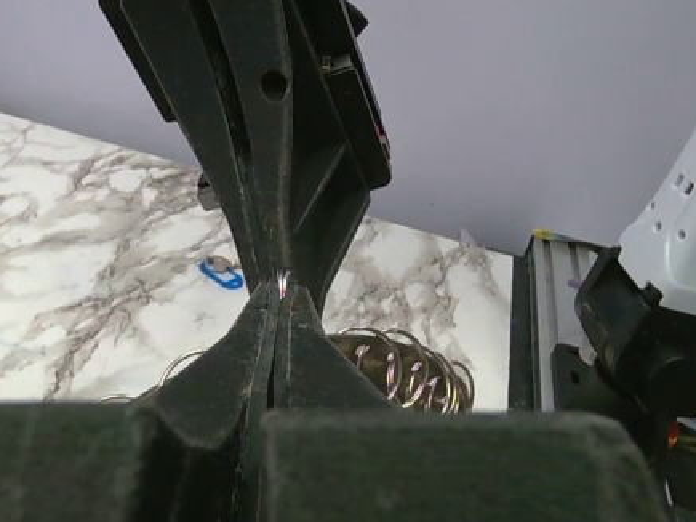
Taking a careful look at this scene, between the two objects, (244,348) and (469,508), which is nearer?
(469,508)

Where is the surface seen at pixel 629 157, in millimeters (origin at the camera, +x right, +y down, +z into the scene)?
(301, -111, 681)

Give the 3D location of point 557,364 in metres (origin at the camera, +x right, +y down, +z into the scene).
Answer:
(0.178, 0.088, 0.552)

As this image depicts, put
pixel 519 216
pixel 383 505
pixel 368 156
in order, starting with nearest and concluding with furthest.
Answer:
1. pixel 383 505
2. pixel 368 156
3. pixel 519 216

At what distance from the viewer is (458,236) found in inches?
30.36

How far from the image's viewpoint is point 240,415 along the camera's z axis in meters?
0.076

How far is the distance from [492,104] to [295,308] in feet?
1.988

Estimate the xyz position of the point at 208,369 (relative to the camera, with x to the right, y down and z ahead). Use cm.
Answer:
(-2.1, 1.6, 9.4)

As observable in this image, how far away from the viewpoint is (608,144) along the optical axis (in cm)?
67.8

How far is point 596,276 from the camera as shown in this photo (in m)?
0.440

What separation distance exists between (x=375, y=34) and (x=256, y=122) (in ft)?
1.733

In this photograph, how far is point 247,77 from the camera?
0.600 ft

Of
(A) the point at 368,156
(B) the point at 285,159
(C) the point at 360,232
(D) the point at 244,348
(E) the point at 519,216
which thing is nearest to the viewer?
(D) the point at 244,348

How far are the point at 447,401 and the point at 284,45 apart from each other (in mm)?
356

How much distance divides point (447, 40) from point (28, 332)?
49.0 cm

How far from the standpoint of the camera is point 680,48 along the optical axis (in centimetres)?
61.4

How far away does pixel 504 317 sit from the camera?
60.6cm

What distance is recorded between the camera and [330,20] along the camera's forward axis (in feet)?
0.685

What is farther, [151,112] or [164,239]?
[151,112]

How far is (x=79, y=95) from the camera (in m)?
0.789

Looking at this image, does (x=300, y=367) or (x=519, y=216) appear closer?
(x=300, y=367)

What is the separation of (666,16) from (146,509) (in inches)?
27.21

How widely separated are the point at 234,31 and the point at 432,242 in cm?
53.4
